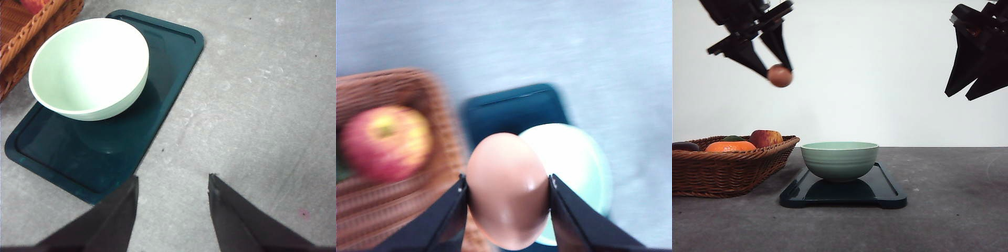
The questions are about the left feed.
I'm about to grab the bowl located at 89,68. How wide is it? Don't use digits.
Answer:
Thirteen centimetres
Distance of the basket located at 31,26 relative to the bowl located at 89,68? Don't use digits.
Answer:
Eight centimetres
